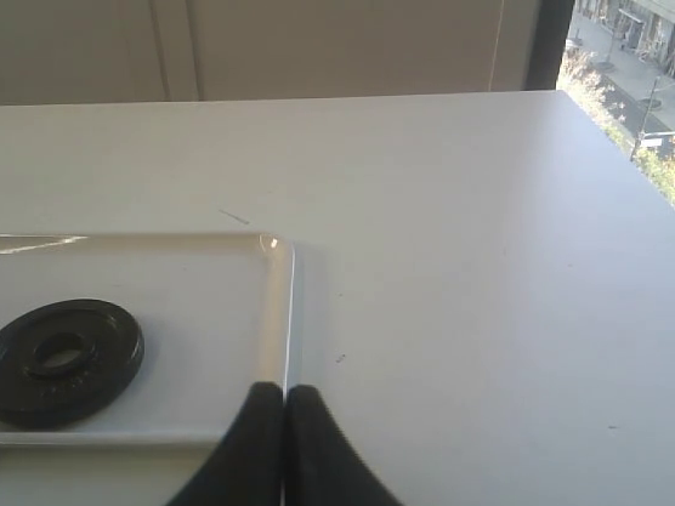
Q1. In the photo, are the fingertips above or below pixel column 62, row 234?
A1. below

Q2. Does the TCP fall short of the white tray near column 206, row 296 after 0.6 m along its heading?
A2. nope

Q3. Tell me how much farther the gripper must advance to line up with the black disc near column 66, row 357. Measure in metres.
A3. 0.227 m

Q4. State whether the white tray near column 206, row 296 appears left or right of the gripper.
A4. left

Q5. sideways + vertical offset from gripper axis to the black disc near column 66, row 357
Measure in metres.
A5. 0.131 m left, 0.110 m down

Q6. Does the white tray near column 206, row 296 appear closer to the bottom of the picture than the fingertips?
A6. nope

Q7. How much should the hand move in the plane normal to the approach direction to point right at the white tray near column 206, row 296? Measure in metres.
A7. 0.051 m left, 0.095 m down

